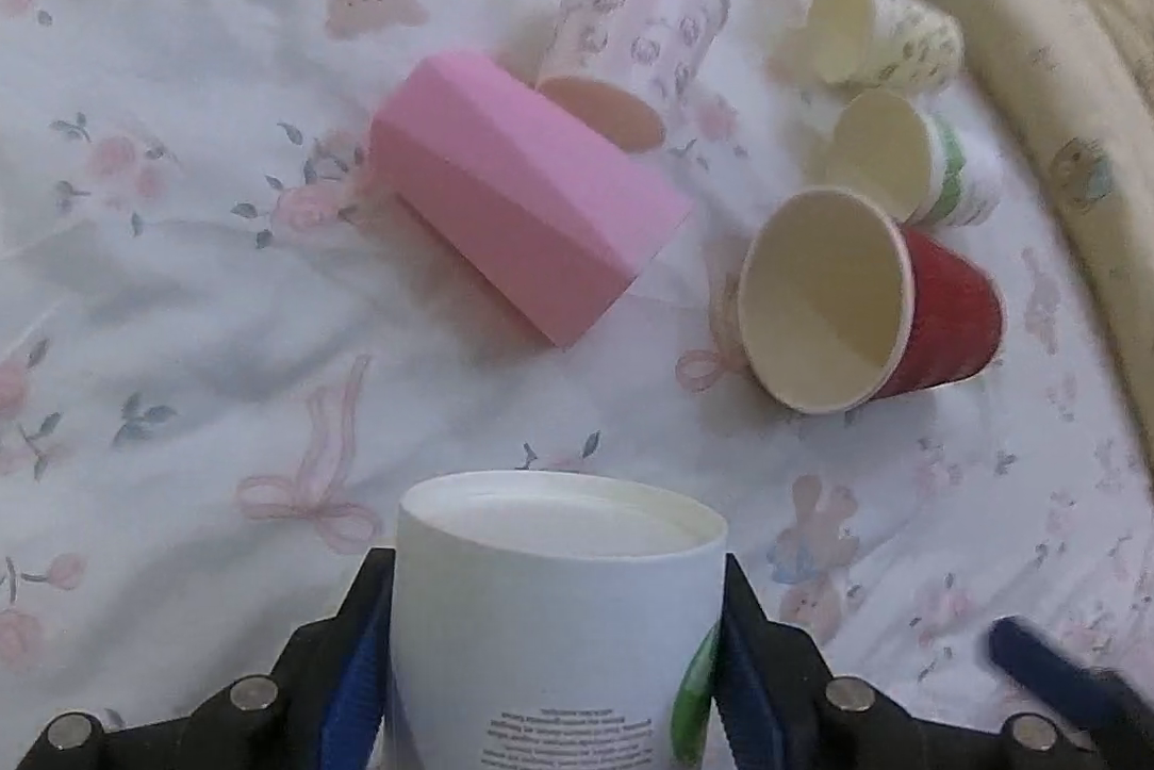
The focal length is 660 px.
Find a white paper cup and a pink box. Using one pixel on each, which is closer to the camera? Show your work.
White paper cup: at (546, 741), depth ≈ 8.2 cm
Pink box: at (525, 198), depth ≈ 18.3 cm
Compare the depths: 8.2 < 18.3
Answer: white paper cup
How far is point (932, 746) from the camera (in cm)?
6.6
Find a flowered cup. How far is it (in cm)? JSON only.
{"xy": [637, 28], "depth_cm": 20.2}
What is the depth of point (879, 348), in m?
0.21
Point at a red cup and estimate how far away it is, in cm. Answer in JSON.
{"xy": [876, 305], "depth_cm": 21.2}
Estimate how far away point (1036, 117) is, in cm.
32.5
